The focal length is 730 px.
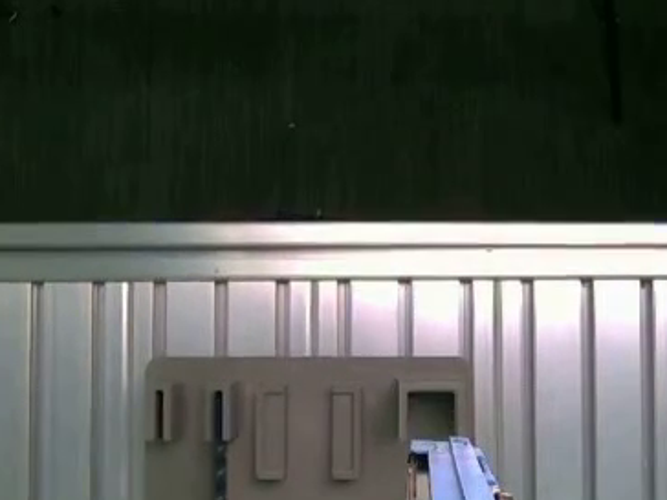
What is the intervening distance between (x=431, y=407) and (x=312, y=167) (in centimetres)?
92.1

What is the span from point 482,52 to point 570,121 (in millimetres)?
204

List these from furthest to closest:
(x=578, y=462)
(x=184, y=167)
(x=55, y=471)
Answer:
1. (x=184, y=167)
2. (x=55, y=471)
3. (x=578, y=462)

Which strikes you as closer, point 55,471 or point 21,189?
point 55,471

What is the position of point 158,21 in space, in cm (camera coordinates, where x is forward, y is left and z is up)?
(137.6, 31.0, 41.0)

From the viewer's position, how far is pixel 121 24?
4.532ft

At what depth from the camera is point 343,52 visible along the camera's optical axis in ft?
4.405

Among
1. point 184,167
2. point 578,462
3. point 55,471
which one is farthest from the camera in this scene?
point 184,167

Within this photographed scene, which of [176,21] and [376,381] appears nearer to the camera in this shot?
[376,381]

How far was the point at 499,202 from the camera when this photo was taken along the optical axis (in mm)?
1294

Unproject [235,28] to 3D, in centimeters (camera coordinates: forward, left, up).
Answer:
(136.3, 17.2, 39.7)

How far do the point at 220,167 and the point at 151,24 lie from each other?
288 millimetres

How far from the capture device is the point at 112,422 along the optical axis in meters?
0.477

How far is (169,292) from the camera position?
48.3 centimetres

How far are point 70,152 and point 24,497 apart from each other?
99.1cm

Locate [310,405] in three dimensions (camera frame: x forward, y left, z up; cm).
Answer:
(45.6, 1.4, -9.8)

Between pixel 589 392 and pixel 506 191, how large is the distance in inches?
34.58

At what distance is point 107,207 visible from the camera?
1.357 m

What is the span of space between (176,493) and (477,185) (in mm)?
952

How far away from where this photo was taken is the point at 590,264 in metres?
0.460

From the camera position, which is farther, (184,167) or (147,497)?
(184,167)

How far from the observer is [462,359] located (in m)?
0.455

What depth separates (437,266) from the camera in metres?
0.469
